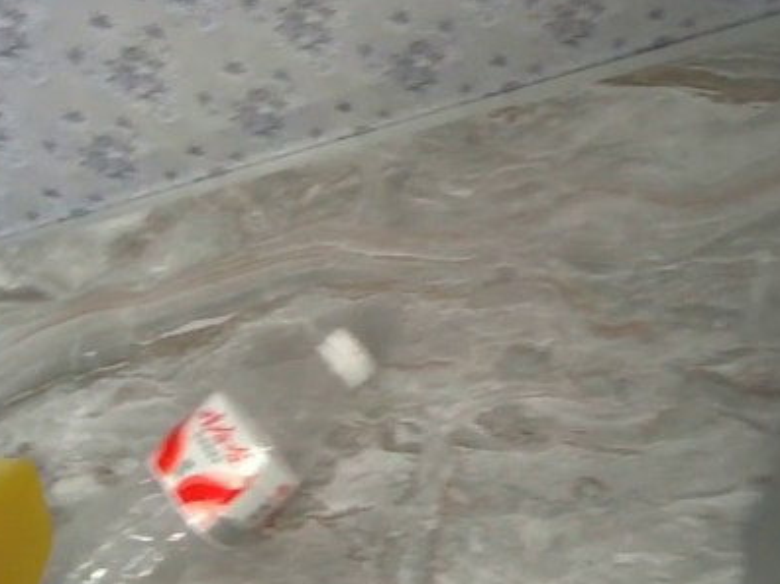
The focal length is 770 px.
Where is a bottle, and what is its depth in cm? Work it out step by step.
Position in the image: (219, 474)
Endpoints: (151, 454), (235, 543)
Apparent size = √((235 - 151)² + (543 - 454)²) = 122 px
True size ≈ 6.2 cm
Distance from the camera = focal length · true size / apparent size = 770 · 6.2 / 122 = 39.1 cm
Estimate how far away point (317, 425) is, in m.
0.443
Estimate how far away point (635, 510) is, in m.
0.382
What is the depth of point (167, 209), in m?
0.560
